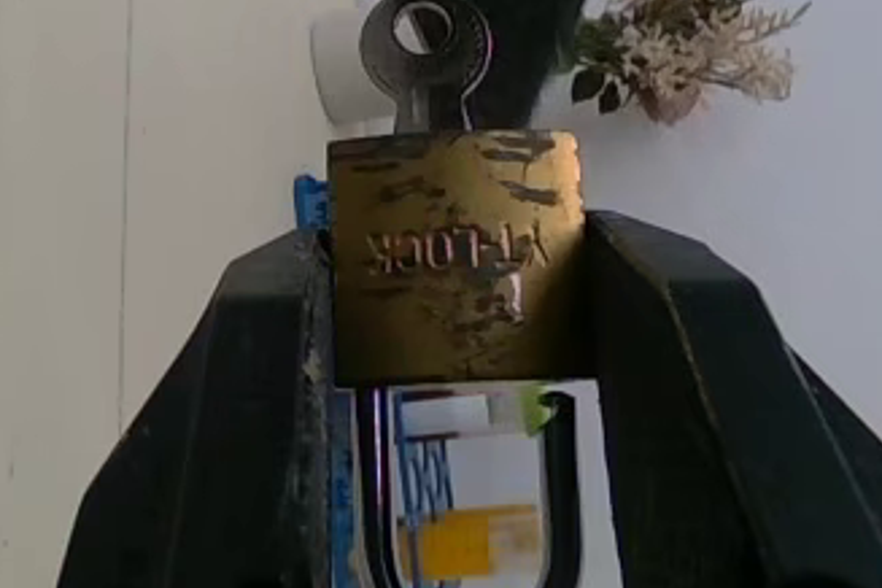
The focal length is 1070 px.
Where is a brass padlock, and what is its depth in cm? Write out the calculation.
Pixel: (457, 225)
Opposite edges: (333, 262), (578, 253)
Apparent size = √((578 − 333)² + (262 − 253)²) = 245 px
True size ≈ 2.2 cm
Distance from the camera = focal length × true size / apparent size = 1070 × 2.2 / 245 = 9.6 cm
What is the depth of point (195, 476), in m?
0.067
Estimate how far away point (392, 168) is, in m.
0.099
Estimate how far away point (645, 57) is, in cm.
63.8
